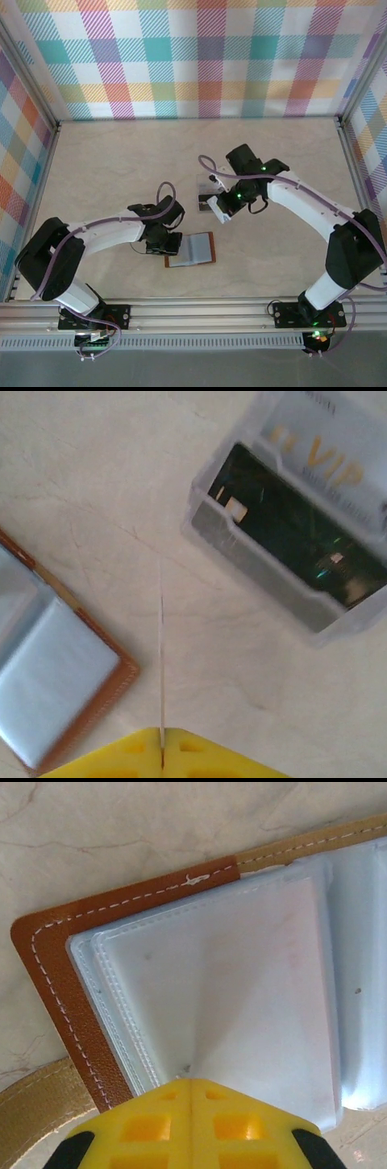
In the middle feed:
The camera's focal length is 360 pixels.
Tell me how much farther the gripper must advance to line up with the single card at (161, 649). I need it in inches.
4.8
